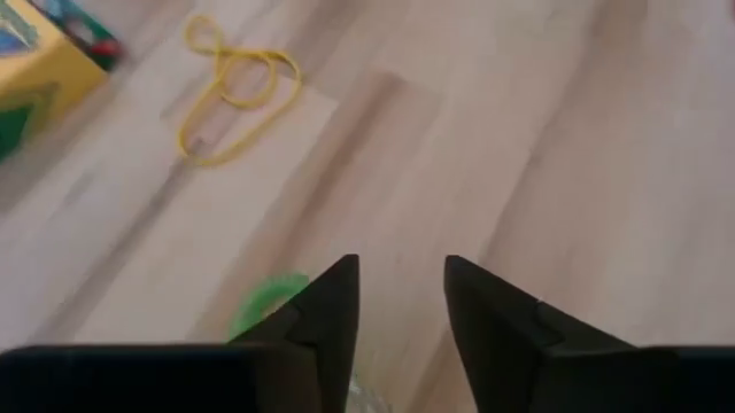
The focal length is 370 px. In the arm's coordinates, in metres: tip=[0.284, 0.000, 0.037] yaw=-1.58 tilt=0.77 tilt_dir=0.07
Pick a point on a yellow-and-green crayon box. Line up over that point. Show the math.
Yellow-and-green crayon box: pixel (54, 67)
Where the gripper would land: (404, 301)
Offset right in the picture ≈ -0.164 m
Offset up in the picture ≈ 0.107 m
Picture right, in the arm's axes = (cos(yaw), sin(yaw)) = (cos(-1.58), sin(-1.58)) = (-0.009, -1.000)
Picture up, in the arm's axes = (-sin(yaw), cos(yaw)) = (1.000, -0.009)
Move = offset right × picture right + offset up × picture up = -0.164 × (-0.009, -1.000) + 0.107 × (1.000, -0.009) = (0.108, 0.163) m
Goal = tip + move = (0.284, 0.000) + (0.108, 0.163) = (0.392, 0.163) m
Length of the move = √(0.108² + 0.163²) = 0.196 m
Lined up already (within 0.02 m)? 0.196 ≥ 0.02, so no
